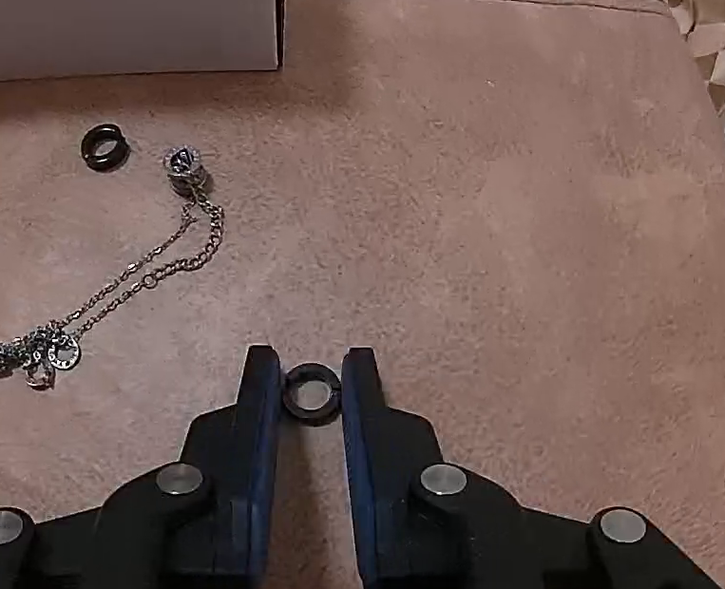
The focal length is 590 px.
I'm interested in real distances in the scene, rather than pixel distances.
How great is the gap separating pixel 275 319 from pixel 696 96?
0.554ft

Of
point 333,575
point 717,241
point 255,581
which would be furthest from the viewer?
point 717,241

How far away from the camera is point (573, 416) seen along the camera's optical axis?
135 mm

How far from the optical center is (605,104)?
6.84 inches

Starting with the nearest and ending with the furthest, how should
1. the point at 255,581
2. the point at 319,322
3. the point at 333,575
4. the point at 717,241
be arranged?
the point at 255,581, the point at 333,575, the point at 319,322, the point at 717,241

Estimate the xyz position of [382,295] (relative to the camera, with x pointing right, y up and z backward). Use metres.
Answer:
(0.005, 0.000, -0.142)

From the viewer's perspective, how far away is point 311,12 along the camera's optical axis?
0.577ft

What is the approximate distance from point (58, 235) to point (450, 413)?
4.26 inches

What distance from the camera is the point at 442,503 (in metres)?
0.075

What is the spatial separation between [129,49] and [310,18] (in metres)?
0.060

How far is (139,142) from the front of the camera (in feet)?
0.496

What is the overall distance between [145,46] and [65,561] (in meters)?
0.139

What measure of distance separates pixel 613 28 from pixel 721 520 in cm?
17.1

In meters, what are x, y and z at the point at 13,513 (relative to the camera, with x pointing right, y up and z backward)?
(-0.045, -0.031, -0.065)

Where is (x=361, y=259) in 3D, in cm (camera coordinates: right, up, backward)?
(0.0, 0.9, -14.5)

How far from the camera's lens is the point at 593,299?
0.482 feet

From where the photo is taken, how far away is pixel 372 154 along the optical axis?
0.157 meters

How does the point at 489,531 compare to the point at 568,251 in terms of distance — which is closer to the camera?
the point at 489,531

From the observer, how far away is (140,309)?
13.4cm

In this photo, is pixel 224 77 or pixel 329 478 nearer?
pixel 329 478

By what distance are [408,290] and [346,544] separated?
0.062m

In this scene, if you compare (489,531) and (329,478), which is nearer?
(489,531)

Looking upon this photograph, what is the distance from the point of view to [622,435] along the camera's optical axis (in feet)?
0.440
